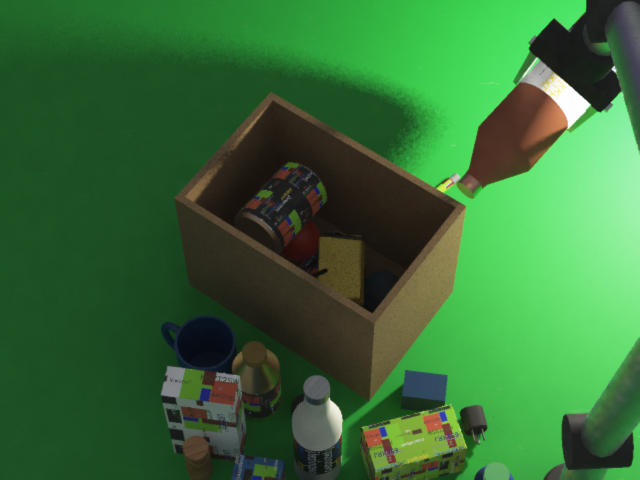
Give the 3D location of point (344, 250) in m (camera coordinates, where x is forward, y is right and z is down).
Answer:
(1.837, 0.032, 0.014)

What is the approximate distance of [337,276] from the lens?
182.5cm

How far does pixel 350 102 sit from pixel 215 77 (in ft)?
0.679

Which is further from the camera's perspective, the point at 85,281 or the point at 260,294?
the point at 85,281

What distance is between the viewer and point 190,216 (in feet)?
5.757

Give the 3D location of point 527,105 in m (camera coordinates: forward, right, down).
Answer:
(1.801, 0.265, -0.172)

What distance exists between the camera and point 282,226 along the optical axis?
1.779 meters

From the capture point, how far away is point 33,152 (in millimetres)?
2045

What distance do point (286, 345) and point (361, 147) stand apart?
0.955ft

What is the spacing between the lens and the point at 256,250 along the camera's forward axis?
170.7cm

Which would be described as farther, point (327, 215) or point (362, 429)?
point (327, 215)

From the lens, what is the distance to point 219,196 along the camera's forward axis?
6.026 feet

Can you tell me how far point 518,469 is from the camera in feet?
5.883

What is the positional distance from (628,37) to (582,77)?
0.660ft

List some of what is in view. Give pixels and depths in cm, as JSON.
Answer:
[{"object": "charger", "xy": [474, 422], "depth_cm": 179.6}, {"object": "cylinder", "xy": [197, 458], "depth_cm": 172.1}]

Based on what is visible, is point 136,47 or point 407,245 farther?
point 136,47

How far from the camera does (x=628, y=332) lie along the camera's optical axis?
74.50 inches

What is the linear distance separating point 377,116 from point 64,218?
47.8 cm
